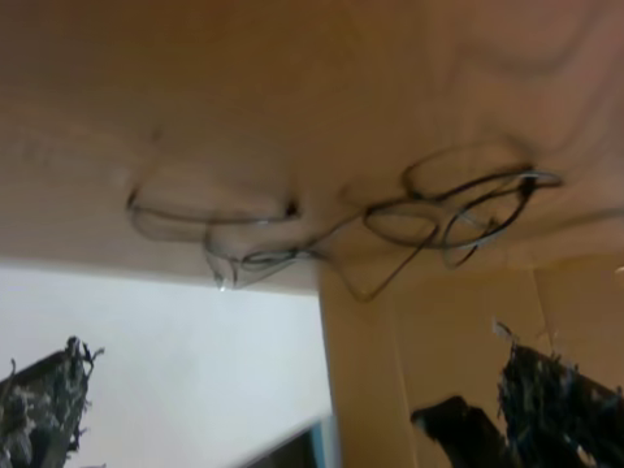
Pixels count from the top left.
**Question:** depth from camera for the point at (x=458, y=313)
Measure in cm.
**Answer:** 118.4 cm

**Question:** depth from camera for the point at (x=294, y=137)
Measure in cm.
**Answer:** 26.1 cm

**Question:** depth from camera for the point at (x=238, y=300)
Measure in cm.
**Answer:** 93.0 cm

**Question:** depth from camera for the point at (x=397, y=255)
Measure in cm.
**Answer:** 74.2 cm

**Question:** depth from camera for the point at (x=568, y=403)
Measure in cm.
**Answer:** 7.3 cm

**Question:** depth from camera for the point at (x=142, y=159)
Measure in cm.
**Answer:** 26.3 cm

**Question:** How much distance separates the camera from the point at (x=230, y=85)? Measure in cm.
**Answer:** 19.8 cm

